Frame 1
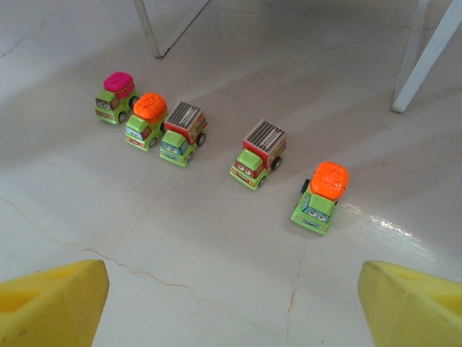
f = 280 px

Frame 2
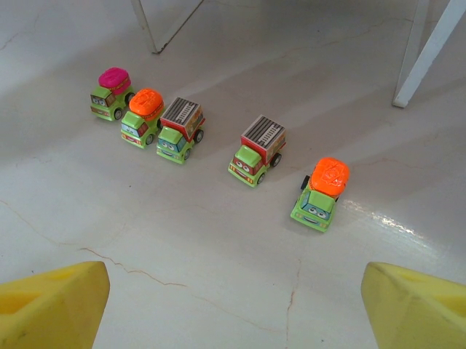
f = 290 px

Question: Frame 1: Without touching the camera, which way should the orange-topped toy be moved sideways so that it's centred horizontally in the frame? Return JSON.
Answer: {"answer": "left"}

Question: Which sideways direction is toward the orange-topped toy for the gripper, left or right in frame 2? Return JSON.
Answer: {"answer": "right"}

